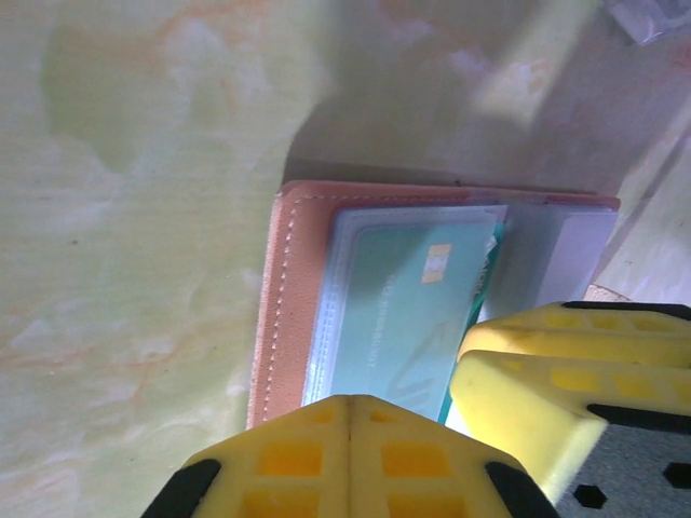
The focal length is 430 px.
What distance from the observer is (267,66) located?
0.252 ft

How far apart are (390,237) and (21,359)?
74 mm

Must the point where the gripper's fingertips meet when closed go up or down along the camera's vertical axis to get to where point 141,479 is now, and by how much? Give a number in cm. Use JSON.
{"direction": "down", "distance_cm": 2.0}

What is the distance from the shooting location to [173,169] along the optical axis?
0.07 meters

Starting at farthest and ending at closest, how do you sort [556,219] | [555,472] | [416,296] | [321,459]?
[556,219] > [416,296] > [555,472] > [321,459]

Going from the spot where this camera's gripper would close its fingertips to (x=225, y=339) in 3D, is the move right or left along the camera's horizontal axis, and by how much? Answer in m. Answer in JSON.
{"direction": "left", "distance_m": 0.028}

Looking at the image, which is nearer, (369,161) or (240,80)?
(240,80)

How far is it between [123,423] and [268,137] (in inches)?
2.59

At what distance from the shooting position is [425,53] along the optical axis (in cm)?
9.6

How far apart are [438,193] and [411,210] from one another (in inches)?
0.64

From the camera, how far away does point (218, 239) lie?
8.4cm

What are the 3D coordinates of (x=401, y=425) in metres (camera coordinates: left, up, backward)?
(-0.010, -0.030, -0.075)

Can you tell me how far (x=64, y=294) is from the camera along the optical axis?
7.1cm

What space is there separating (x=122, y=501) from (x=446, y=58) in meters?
0.13

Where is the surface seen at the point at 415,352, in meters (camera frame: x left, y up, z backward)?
(-0.020, -0.026, -0.119)

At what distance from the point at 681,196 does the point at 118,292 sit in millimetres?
283

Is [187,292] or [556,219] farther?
[556,219]

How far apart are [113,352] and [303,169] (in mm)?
52

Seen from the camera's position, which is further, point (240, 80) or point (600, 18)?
point (600, 18)

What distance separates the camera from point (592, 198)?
16.5 cm

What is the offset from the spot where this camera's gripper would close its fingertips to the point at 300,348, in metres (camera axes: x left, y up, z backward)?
(0.012, 0.009, -0.004)

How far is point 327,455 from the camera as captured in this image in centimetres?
6.6

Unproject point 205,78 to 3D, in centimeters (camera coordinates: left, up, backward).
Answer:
(2.4, 3.1, -7.2)

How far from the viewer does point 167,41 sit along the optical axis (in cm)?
6.6

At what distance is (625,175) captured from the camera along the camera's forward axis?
0.18m

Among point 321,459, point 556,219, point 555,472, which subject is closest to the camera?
point 321,459

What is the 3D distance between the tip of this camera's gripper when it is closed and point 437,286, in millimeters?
38
